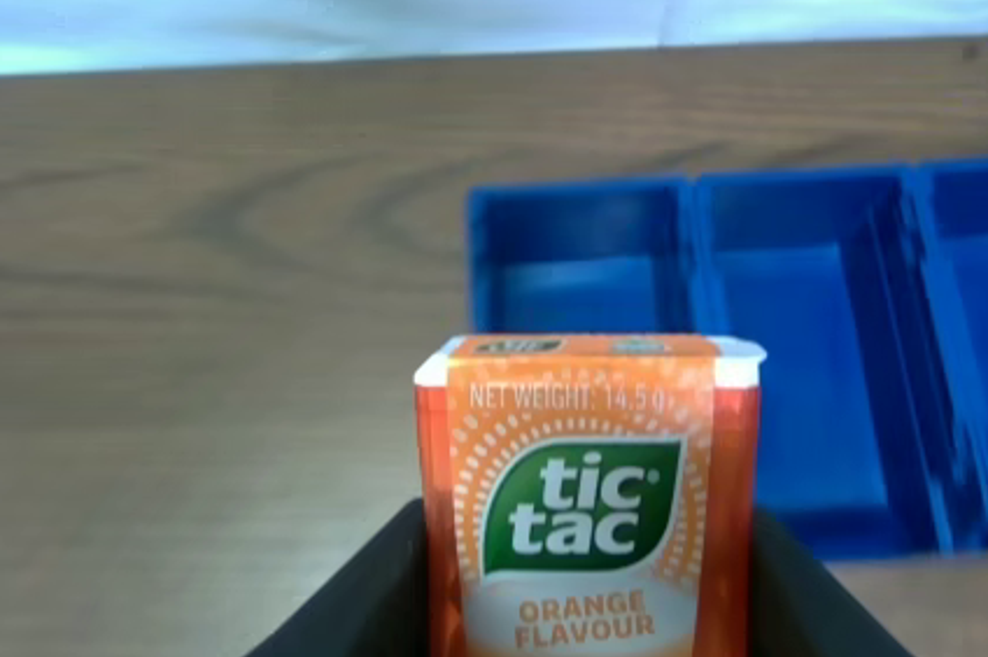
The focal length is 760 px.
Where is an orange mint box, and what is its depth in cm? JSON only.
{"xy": [586, 429], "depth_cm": 7.0}
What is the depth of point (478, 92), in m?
0.43
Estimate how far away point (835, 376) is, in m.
0.38
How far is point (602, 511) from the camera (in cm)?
7.1
